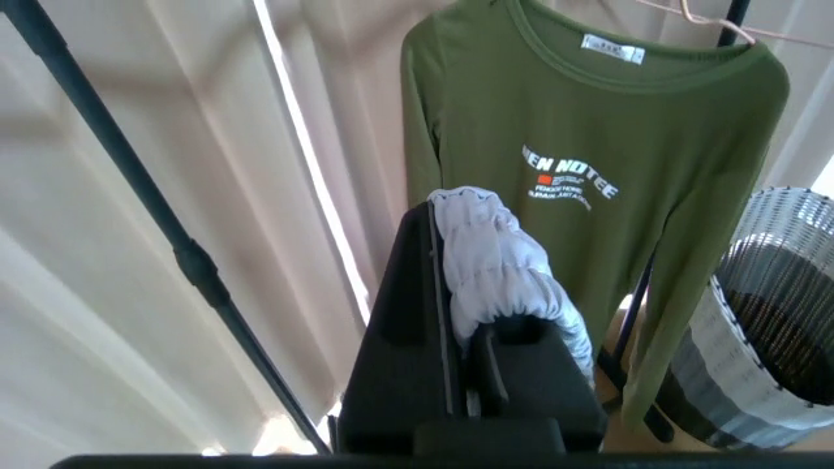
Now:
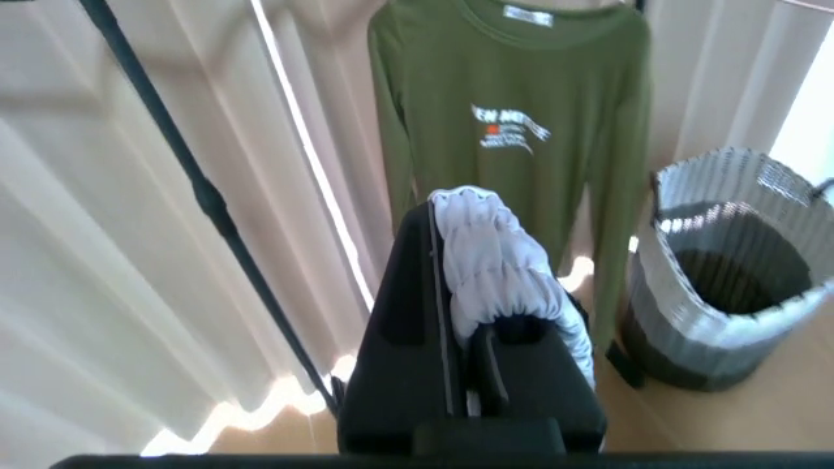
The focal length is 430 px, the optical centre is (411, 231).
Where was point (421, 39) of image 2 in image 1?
[464, 65]
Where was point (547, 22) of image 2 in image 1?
[638, 60]
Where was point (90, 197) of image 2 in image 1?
[46, 240]
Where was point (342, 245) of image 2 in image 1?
[349, 287]
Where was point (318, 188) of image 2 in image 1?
[326, 227]
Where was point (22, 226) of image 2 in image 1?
out of view
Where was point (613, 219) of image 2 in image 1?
[686, 295]
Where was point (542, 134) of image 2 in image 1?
[608, 191]
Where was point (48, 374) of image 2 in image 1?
out of view
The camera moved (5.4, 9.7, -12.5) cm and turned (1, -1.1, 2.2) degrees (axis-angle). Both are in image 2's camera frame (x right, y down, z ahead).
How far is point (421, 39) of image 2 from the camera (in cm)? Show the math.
In image 1: (464, 65)
Lens distortion: small
Without the rotation = (464, 65) rotated by (-1, 1.1, -2.2) degrees = (466, 71)
Shift in x = 466 - 421 = 45 px
Pixels from centre = 466 - 411 = 55 px
Depth = (focal length × move right - pixels from centre × move ahead) / shift = (430 × 5.4 - 55 × (-12.5)) / 45 = (2322 - (-687.5)) / 45 = 3009.5 / 45 = 66.9 cm
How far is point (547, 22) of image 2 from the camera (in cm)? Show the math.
In image 1: (638, 60)
Lens distortion: small
Without the rotation = (638, 60) rotated by (-1, 1.1, -2.2) degrees = (640, 58)
Shift in x = 640 - 547 = 93 px
Pixels from centre = 640 - 411 = 229 px
Depth = (focal length × move right - pixels from centre × move ahead) / shift = (430 × 5.4 - 229 × (-12.5)) / 93 = (2322 - (-2862.5)) / 93 = 5184.5 / 93 = 55.7 cm
